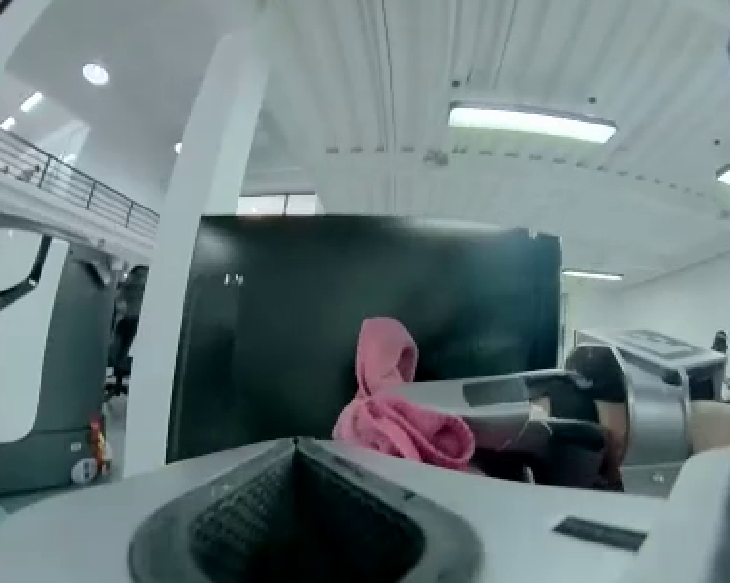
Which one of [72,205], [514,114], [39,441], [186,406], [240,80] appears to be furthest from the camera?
[72,205]

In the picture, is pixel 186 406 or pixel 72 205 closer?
pixel 186 406

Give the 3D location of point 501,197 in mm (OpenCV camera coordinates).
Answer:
(1697, -1128, 3501)

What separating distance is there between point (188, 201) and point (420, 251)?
111.7 centimetres

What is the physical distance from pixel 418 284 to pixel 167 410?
3.566ft

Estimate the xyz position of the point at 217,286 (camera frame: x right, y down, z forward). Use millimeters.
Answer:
(-157, -6, 284)

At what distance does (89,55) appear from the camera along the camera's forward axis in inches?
99.56

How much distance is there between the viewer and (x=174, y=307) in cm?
94.5

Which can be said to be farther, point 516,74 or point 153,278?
point 516,74

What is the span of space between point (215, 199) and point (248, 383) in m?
1.04

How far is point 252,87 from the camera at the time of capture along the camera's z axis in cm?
122.1

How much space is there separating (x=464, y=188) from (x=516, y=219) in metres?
1.10

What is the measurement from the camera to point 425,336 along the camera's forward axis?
268mm

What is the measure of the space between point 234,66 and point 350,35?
2.945ft

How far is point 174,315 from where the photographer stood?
0.94 meters

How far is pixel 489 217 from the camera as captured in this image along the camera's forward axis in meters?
4.04

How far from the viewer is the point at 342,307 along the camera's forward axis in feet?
0.90

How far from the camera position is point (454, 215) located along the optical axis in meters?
4.11

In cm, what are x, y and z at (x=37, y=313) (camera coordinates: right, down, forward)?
(-116.8, 8.0, 63.6)

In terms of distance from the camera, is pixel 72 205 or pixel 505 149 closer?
pixel 505 149

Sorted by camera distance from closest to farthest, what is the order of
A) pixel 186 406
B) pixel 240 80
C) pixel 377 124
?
pixel 186 406
pixel 240 80
pixel 377 124

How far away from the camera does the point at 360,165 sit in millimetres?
2859
